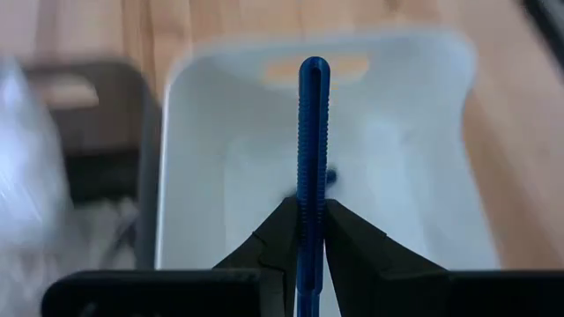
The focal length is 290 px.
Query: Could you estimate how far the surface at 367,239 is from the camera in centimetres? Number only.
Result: 7.2
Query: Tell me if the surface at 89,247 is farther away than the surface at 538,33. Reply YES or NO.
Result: NO.
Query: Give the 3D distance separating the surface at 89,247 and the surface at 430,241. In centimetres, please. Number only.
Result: 20.8
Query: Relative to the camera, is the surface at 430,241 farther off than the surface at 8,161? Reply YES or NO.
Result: YES.
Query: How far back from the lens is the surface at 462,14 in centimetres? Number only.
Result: 23.6
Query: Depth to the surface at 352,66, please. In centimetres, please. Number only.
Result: 14.6
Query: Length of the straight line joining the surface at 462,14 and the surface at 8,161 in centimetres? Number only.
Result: 30.9
